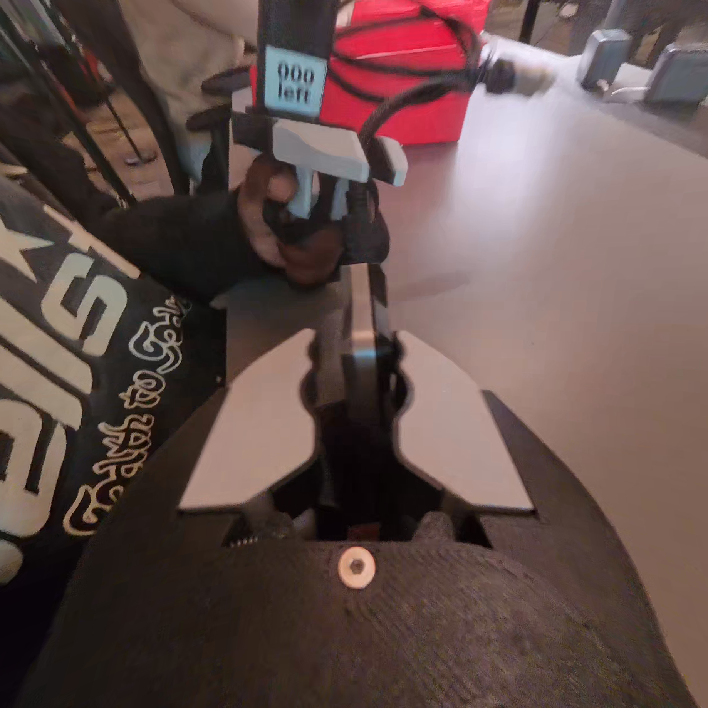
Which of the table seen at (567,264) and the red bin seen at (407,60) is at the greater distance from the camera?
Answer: the red bin
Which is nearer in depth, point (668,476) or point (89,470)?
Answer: point (668,476)
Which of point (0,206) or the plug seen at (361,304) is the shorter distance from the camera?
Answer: the plug seen at (361,304)
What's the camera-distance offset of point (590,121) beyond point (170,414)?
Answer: 20.1cm
